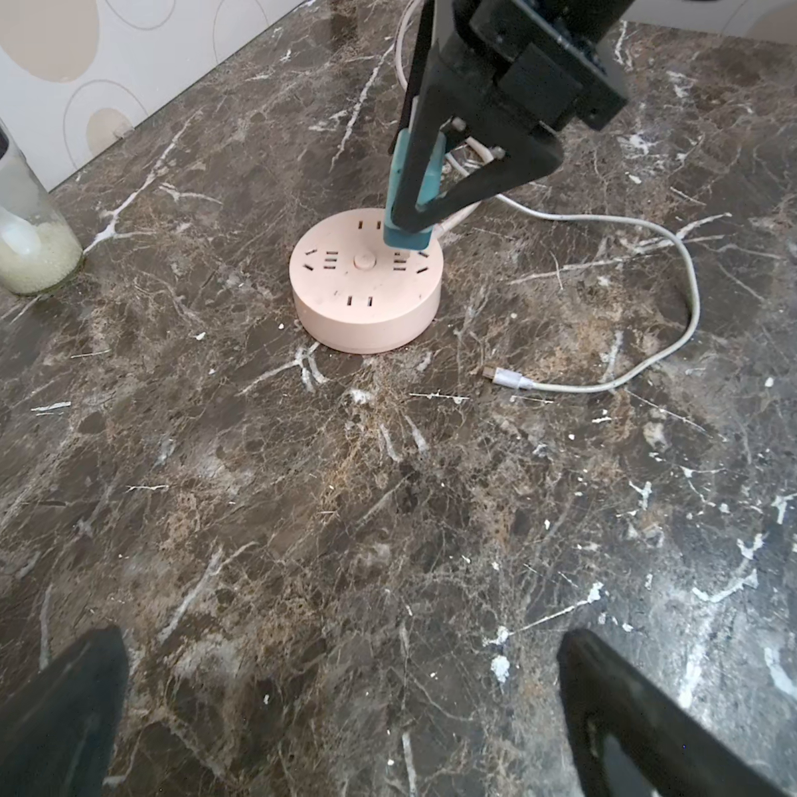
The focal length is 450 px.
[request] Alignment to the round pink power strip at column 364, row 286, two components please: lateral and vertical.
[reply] Right by 0.6 inches; up by 0.8 inches
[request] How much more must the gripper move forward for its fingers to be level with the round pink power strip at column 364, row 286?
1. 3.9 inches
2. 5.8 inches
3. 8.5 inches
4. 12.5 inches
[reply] 3.
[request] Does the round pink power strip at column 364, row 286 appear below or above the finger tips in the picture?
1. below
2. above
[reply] 2.
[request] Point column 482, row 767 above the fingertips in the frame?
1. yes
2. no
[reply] 2.
